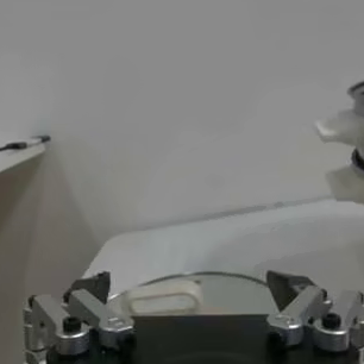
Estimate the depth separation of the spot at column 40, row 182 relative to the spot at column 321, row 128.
40.1 centimetres
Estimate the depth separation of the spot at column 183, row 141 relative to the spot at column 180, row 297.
32.3 centimetres
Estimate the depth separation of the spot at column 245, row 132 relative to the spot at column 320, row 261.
19.0 centimetres
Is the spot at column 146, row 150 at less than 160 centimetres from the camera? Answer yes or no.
yes
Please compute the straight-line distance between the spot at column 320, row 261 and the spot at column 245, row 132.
28.1 centimetres
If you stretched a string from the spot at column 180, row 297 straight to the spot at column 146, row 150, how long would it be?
38.6 centimetres
